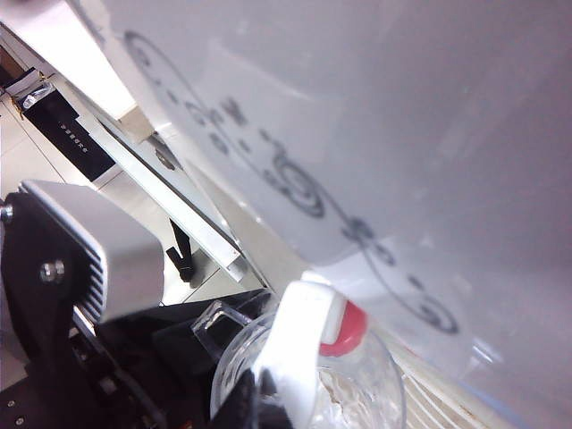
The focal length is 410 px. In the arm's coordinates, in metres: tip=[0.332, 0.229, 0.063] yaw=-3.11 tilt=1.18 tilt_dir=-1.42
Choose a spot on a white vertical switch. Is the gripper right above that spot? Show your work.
White vertical switch: at (299, 344)
Spot straight below the gripper: (256, 374)
Offset right in the picture ≈ 0.010 m
Offset up in the picture ≈ 0.007 m
Picture right, in the arm's axes = (cos(yaw), sin(yaw)) = (cos(-3.11), sin(-3.11)) = (-1.000, -0.032)
Picture up, in the arm's axes = (-sin(yaw), cos(yaw)) = (0.032, -1.000)
Move = offset right · picture right + offset up · picture up = 0.010 · (-1.000, -0.032) + 0.007 · (0.032, -1.000) = (-0.010, -0.007) m
New position = tip + move = (0.332, 0.229) + (-0.010, -0.007) = (0.322, 0.222) m
Length of the move = √((-0.010)² + (-0.007)²) = 0.012 m
Lined up (within 0.02 m)? 0.012 < 0.02, so yes
